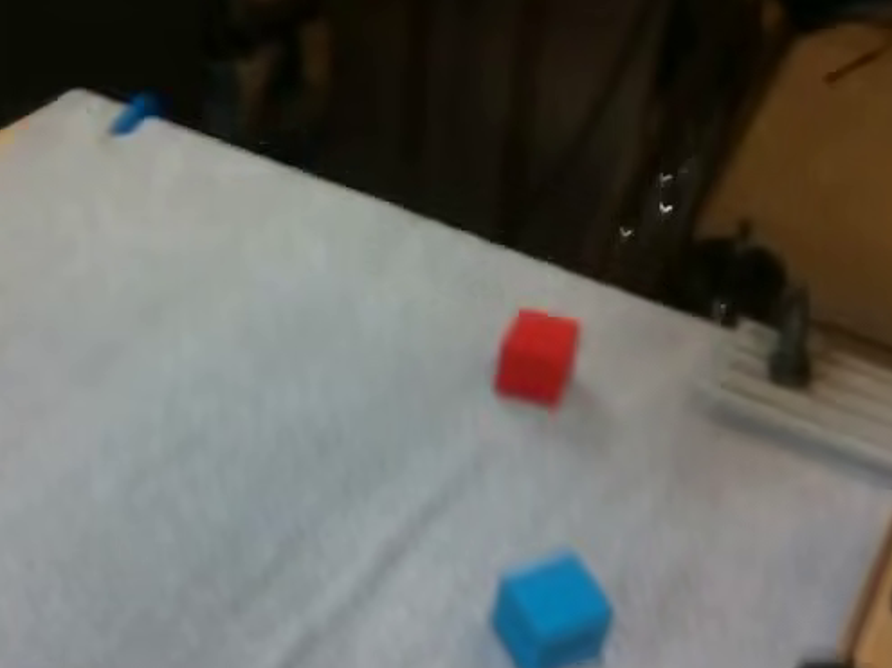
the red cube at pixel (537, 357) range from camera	647 mm
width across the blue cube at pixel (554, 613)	56 mm
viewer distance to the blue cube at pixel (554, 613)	513 mm
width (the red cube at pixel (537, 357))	43 mm
